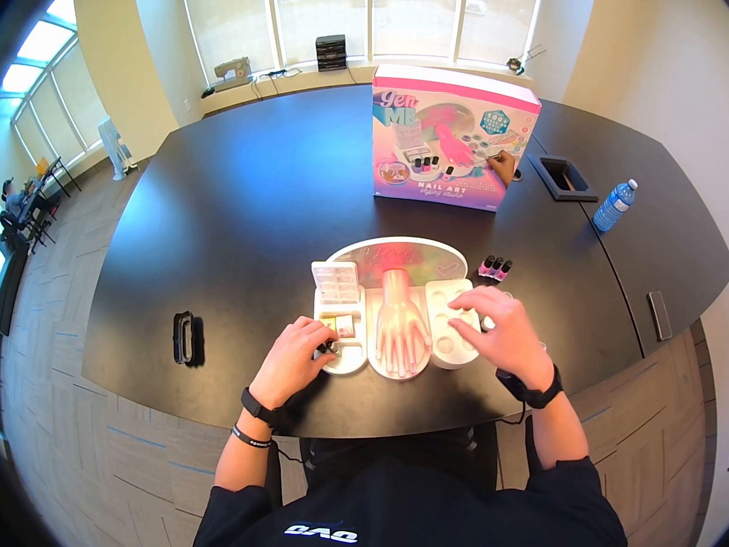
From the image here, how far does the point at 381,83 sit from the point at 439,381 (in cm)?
53.8

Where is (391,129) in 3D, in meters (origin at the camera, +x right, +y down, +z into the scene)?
(0.047, -0.278, 0.489)

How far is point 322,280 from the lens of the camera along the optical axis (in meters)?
0.461

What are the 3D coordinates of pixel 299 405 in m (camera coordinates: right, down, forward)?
(-0.122, 0.242, 0.466)

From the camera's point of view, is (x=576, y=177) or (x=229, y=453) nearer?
(x=229, y=453)

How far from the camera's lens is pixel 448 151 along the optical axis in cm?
50.9

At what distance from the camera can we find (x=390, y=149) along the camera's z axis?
1.753 ft

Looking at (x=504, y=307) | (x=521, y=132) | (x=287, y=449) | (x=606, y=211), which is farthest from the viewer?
(x=287, y=449)

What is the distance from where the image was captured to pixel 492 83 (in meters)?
0.379

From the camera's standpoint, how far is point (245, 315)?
534 mm

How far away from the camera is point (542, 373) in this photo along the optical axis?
27.7 cm

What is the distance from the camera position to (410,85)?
0.401 meters

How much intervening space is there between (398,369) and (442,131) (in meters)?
0.432

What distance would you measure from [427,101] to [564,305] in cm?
50.9

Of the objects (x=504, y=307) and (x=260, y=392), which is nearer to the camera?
(x=504, y=307)

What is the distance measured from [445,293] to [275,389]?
0.325 m

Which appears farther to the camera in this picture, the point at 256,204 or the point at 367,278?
the point at 256,204

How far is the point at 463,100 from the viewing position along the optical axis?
0.401 m

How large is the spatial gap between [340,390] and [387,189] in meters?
0.451

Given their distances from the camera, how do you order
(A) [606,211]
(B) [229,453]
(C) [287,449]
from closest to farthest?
(B) [229,453] < (A) [606,211] < (C) [287,449]

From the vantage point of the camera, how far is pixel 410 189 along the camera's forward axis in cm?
62.3

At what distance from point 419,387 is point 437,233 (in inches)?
13.35

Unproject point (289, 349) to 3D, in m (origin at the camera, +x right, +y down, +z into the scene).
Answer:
(-0.106, 0.106, 0.371)
